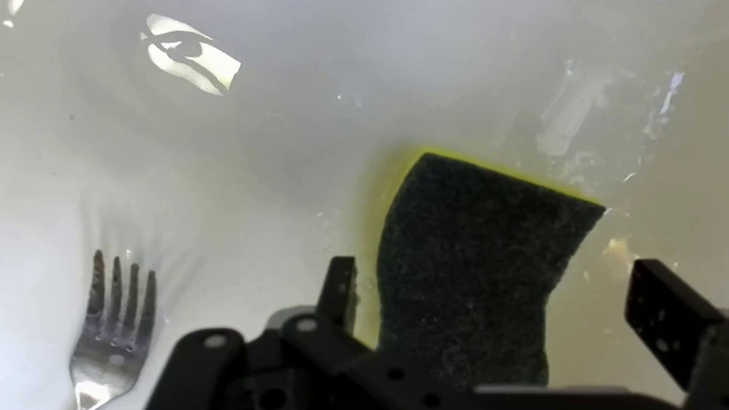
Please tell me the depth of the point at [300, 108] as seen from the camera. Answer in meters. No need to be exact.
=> I'd estimate 0.19 meters.
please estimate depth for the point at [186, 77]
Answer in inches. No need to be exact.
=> The camera is 7 inches from the point at [186, 77].
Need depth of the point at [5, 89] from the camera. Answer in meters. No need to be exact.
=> 0.19 meters, roughly.
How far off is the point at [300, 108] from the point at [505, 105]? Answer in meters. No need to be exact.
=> Somewhere around 0.08 meters.
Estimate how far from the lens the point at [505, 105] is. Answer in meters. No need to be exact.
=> Approximately 0.19 meters.
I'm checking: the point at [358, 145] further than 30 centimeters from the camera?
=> no
